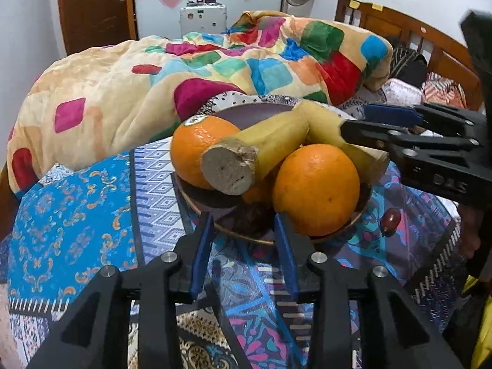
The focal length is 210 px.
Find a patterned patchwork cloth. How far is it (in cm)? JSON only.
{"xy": [99, 104], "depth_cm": 35.8}
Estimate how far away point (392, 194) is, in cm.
18.9
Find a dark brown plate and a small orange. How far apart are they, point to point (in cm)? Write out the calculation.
Dark brown plate: at (239, 219), depth: about 15.5 cm
Small orange: at (197, 133), depth: about 15.1 cm
Offset across the image: about 7.2 cm
Depth offset = 15.5 - 15.1 = 0.4 cm
Total distance = sqrt(offset across the image^2 + depth offset^2) = sqrt(7.2^2 + 0.4^2) = 7.2 cm
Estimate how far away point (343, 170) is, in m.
0.123
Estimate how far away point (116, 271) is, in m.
0.062
